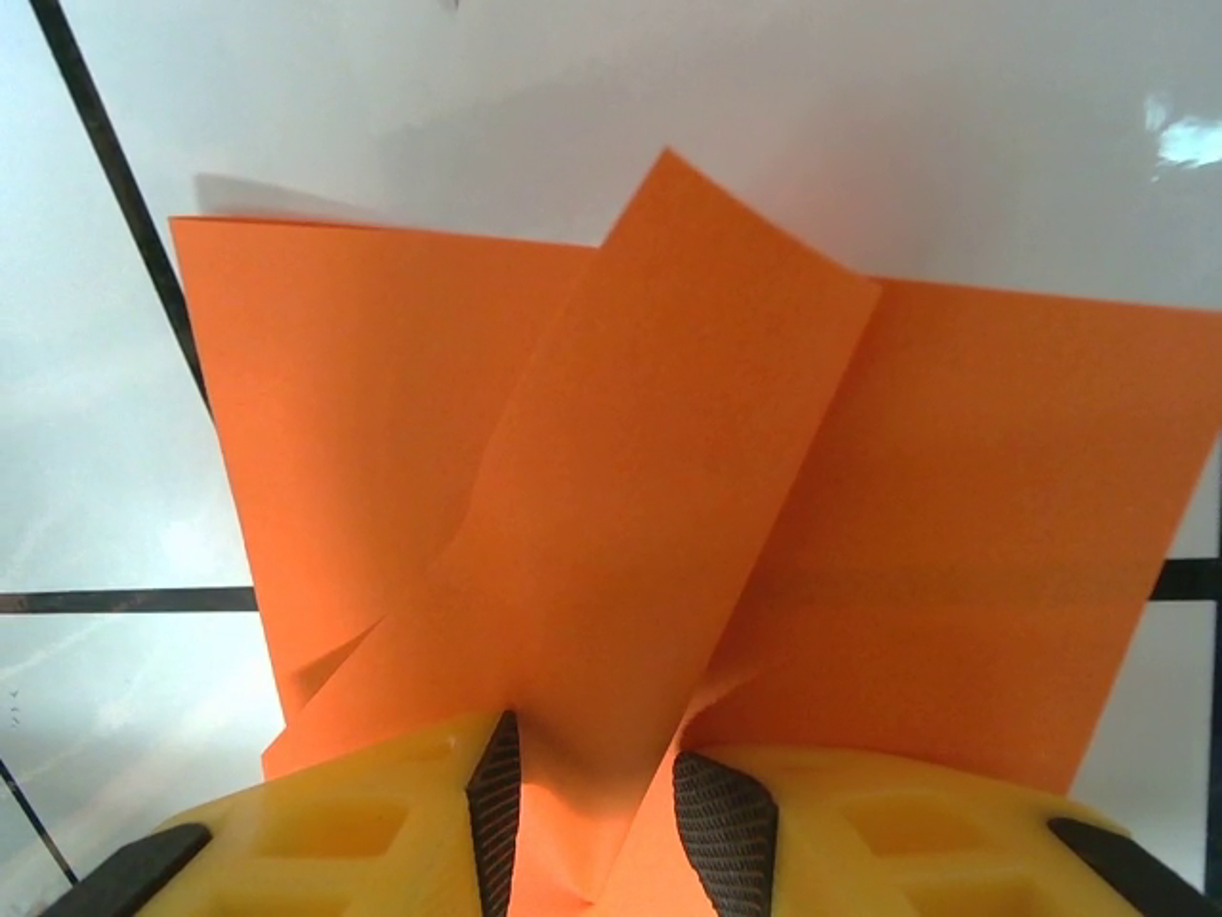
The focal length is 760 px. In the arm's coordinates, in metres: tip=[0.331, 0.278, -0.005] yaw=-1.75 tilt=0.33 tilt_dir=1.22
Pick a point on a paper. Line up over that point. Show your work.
Paper: pixel (669, 495)
Going straight down, the gripper lands at: (627, 745)
Gap right in the picture ~ 0.007 m
Gap up in the picture ~ 0.037 m
Picture right, in the arm's axes = (cos(yaw), sin(yaw)) = (cos(-1.75), sin(-1.75)) = (-0.178, -0.984)
Picture up, in the arm's axes = (-sin(yaw), cos(yaw)) = (0.984, -0.178)
Move = gap right * picture right + gap up * picture up = 0.007 * (-0.178, -0.984) + 0.037 * (0.984, -0.178) = (0.035, -0.013) m
Target = tip + move = (0.331, 0.278) + (0.035, -0.013) = (0.366, 0.265) m
Length of the move = sqrt(0.035**2 + (-0.013)**2) = 0.037 m
Lined up already (within 0.02 m)? 0.037 >= 0.02, so no
